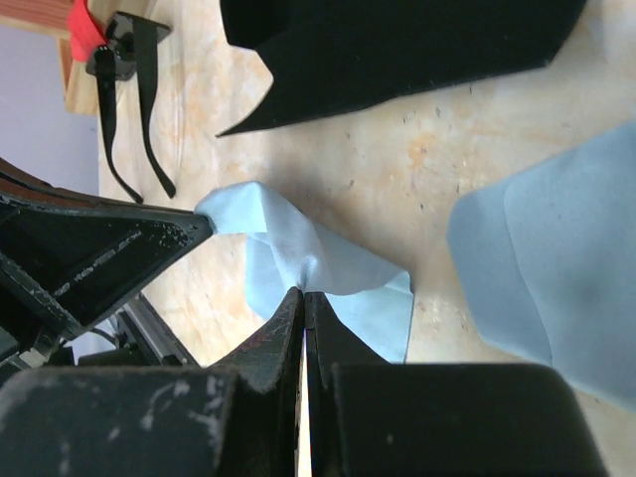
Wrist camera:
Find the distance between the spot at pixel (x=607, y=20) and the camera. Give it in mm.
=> That's 105 mm.
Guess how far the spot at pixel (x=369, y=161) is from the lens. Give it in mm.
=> Somewhere near 174 mm.
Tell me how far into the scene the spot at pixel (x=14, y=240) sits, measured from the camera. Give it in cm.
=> Approximately 16.9 cm.
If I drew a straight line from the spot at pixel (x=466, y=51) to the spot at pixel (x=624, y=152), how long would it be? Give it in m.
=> The distance is about 0.051 m.
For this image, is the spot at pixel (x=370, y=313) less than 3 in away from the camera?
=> Nope.
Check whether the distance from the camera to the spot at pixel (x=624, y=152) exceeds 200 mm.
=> Nope.
